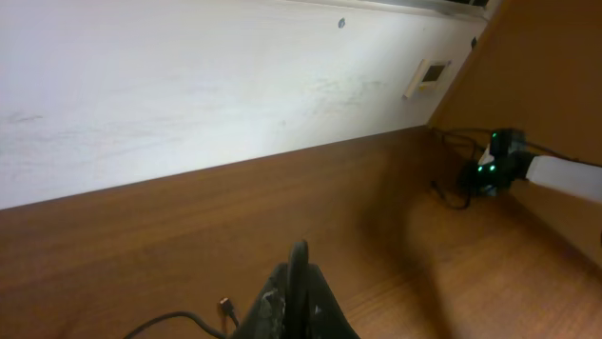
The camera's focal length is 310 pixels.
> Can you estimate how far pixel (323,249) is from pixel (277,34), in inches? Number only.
16.4
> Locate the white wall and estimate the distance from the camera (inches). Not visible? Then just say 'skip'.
(187,84), 20.8 in
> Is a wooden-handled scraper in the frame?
no
